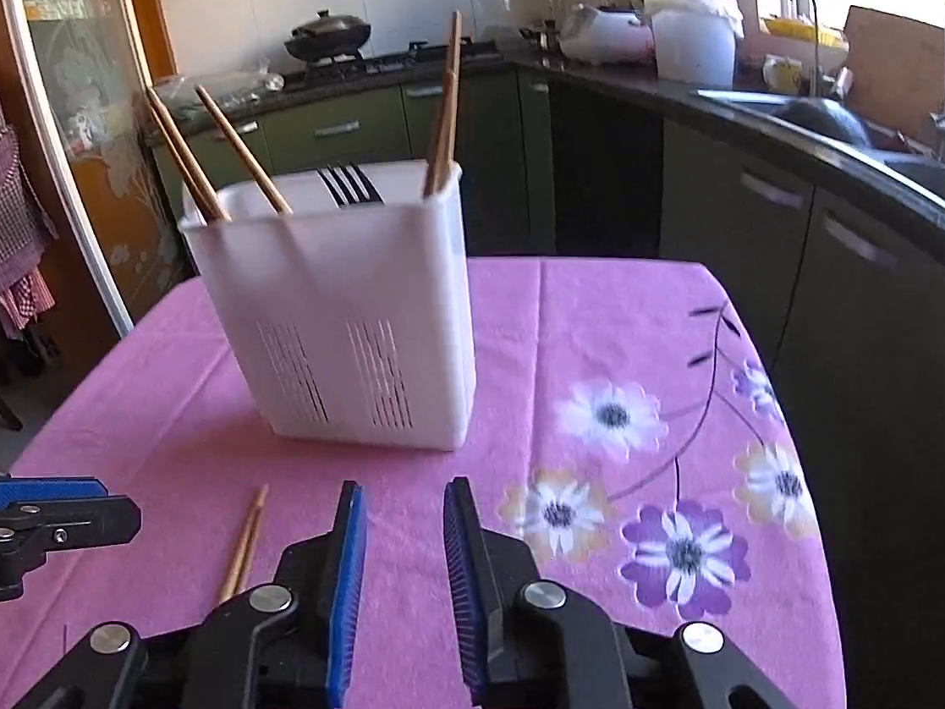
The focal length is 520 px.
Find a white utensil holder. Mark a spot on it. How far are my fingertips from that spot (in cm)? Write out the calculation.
Where the fingertips would meet: pixel (401, 517), depth ≈ 12.9 cm
White utensil holder: pixel (343, 310), depth ≈ 25.6 cm
Forward = object depth − fingertip depth = 25.6 − 12.9 = 12.7 cm
Right of the fingertips ≈ -2.8 cm
Down from the fingertips ≈ -6.8 cm
Total distance = √(forward² + right² + down²) = √(12.7² + (-2.8)² + (-6.8)²) = 14.7 cm
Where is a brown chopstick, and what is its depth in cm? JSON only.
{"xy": [239, 562], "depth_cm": 26.6}
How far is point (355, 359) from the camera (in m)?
0.28
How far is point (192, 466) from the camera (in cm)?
33.5
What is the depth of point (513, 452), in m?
0.30
